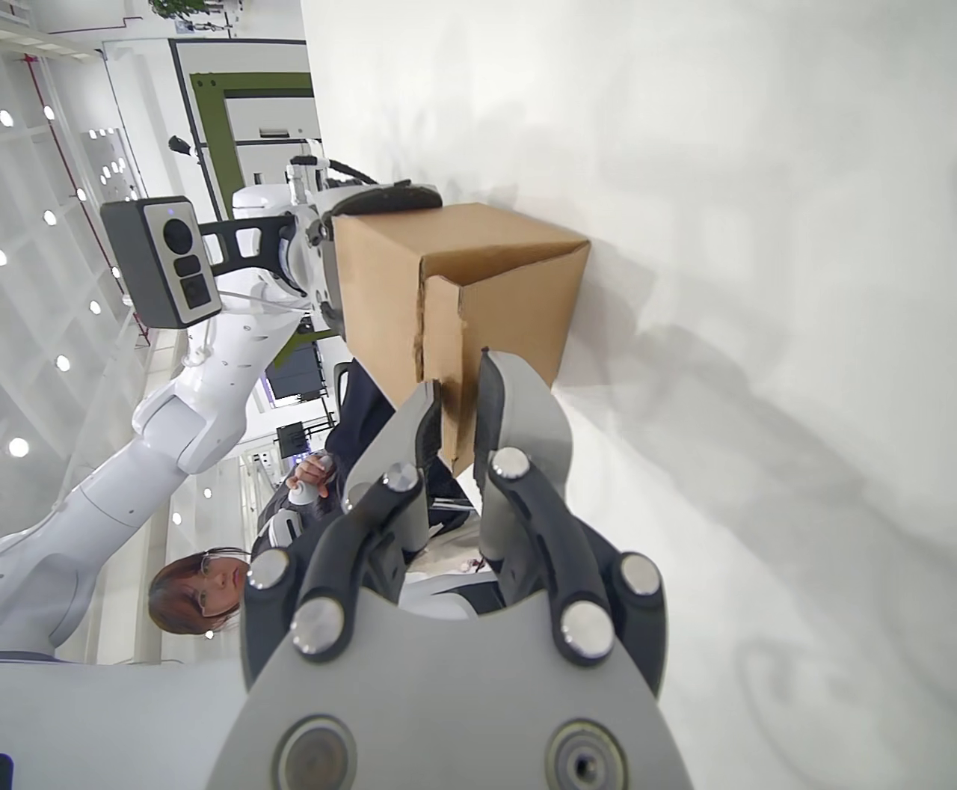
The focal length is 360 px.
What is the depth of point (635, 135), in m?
0.11
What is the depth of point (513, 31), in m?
0.14
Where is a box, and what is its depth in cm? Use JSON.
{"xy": [437, 286], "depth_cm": 11.3}
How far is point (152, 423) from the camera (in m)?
0.40
